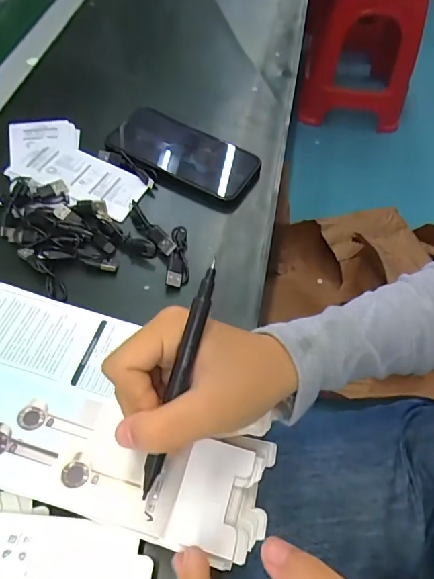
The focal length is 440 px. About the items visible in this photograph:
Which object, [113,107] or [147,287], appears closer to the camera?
[147,287]

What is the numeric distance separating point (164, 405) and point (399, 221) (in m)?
1.155

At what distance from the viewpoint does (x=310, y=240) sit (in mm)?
1239

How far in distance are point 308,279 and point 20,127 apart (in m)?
0.922

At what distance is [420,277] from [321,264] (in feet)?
2.915

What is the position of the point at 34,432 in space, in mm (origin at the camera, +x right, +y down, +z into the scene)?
(-105, 82, 255)

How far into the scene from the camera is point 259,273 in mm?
383

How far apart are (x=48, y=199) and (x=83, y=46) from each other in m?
0.287

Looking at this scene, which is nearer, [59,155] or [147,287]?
[147,287]

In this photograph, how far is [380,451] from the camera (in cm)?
39.4

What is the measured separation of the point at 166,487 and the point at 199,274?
0.179 metres

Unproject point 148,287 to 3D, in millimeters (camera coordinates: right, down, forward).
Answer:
(-56, -2, 365)

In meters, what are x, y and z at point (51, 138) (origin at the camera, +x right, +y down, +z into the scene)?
(-0.168, -0.154, 0.449)

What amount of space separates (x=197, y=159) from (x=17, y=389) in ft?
0.912

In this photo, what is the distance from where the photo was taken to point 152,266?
14.72 inches

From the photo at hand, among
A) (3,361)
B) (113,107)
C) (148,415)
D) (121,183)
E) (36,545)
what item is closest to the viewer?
(148,415)

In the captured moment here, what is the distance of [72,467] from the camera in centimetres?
24.6

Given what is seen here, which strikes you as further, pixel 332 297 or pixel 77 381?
pixel 332 297

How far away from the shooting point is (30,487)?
23.9 cm

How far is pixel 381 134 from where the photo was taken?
5.626 ft

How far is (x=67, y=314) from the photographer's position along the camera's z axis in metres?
0.301

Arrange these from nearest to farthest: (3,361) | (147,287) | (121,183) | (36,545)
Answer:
(36,545) < (3,361) < (147,287) < (121,183)

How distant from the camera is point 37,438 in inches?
9.95
